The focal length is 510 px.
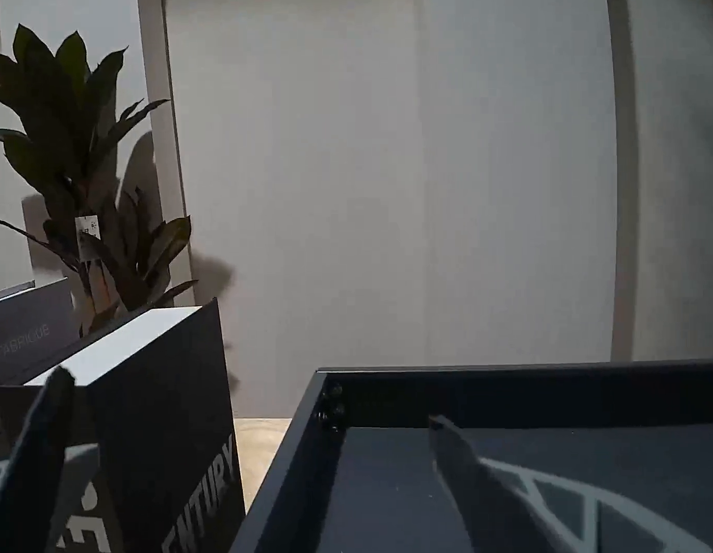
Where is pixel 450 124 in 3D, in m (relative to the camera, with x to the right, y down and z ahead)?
(0.257, -0.409, 1.410)

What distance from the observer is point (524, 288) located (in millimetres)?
1472

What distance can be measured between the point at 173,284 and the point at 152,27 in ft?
2.64

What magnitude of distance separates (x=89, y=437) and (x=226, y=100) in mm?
1594

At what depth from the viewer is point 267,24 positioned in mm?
1559

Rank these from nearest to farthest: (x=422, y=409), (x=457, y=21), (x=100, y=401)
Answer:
(x=100, y=401)
(x=422, y=409)
(x=457, y=21)

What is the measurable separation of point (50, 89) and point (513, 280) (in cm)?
132.1

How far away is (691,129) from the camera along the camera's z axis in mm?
1575

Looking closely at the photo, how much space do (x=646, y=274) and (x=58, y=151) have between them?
1767 mm

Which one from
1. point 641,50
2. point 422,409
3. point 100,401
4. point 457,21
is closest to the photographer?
point 100,401

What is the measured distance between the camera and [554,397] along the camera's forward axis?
417 millimetres

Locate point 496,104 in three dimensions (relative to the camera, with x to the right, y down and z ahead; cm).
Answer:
(37.7, -45.6, 139.9)

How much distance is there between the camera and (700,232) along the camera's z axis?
5.321 feet

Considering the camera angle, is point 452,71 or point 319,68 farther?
point 319,68

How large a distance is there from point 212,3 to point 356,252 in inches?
36.14

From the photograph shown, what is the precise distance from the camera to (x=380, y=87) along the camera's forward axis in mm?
1577

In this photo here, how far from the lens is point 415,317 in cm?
168.6

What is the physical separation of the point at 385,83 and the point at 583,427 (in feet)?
4.46

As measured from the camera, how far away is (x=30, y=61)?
3.559 ft

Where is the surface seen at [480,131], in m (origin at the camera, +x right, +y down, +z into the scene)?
(0.338, -0.387, 1.411)

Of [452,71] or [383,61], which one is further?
[383,61]

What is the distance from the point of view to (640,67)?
5.098 ft
